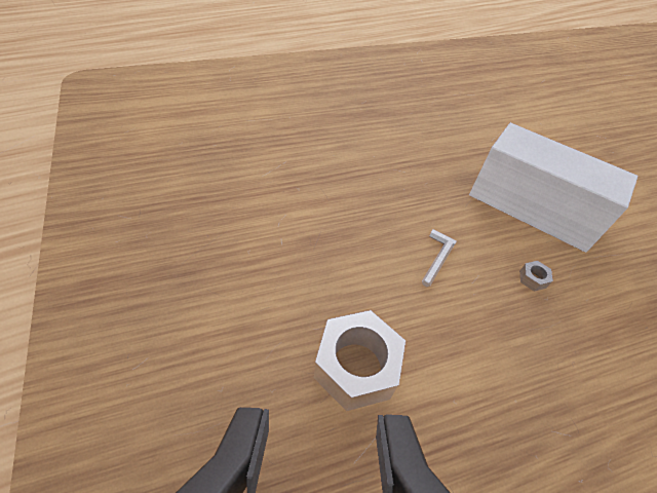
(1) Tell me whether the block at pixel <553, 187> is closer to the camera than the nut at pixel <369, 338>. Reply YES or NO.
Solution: NO
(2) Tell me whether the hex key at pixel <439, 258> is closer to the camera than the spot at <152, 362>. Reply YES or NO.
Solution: NO
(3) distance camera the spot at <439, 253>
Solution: 0.211 meters
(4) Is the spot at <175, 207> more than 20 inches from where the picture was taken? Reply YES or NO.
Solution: NO
